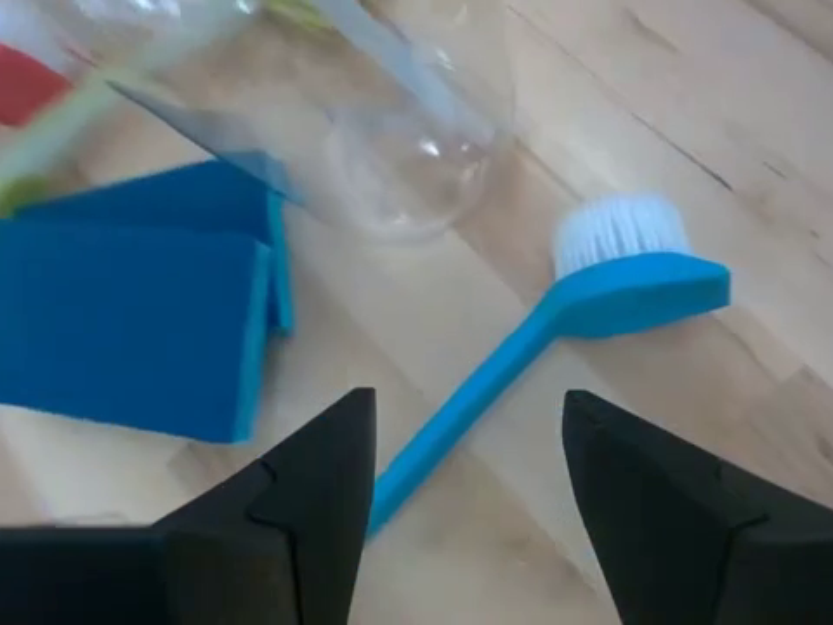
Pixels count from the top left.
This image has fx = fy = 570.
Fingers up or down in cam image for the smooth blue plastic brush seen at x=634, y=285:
Up
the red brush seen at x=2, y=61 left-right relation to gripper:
Left
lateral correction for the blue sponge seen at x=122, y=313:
Left
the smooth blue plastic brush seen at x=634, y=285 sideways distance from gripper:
45 millimetres to the right
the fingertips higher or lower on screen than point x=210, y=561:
Higher
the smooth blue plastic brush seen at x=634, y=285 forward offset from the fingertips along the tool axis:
44 millimetres
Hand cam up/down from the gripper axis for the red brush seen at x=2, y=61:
Up
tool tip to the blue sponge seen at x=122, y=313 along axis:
75 millimetres
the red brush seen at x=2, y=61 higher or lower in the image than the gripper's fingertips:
Higher
